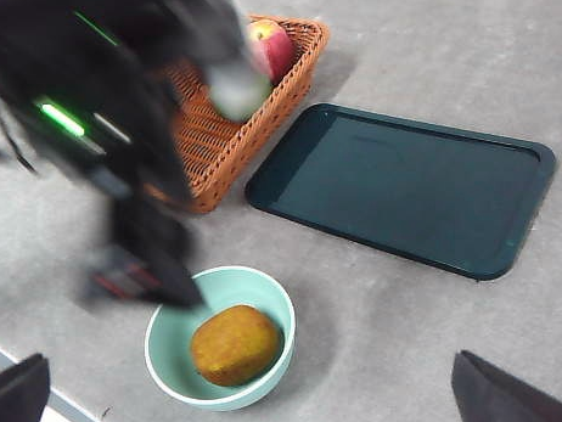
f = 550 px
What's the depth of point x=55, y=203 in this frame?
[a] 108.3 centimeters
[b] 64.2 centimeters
b
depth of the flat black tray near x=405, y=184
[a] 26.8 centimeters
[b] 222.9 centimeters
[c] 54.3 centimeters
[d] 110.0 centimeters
c
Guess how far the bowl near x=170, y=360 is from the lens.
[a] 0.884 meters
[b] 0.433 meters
b
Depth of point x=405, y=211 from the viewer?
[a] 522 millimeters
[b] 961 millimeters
a
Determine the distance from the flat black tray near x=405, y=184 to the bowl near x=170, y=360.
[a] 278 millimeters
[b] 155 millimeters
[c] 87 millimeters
a
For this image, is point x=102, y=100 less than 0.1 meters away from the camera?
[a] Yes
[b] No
b
